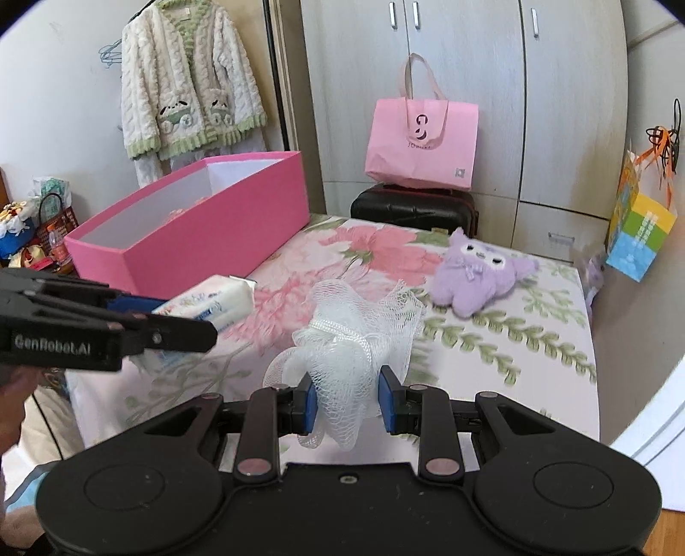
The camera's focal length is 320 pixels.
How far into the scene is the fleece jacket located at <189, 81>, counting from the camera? 80.5 cm
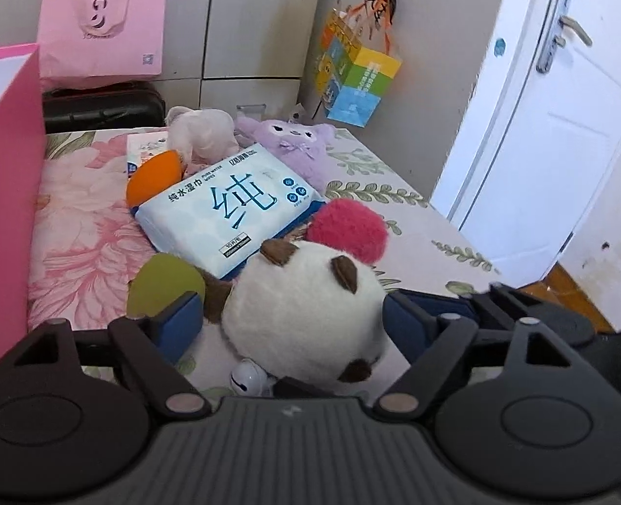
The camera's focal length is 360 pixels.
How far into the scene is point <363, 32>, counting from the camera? 70.7 cm
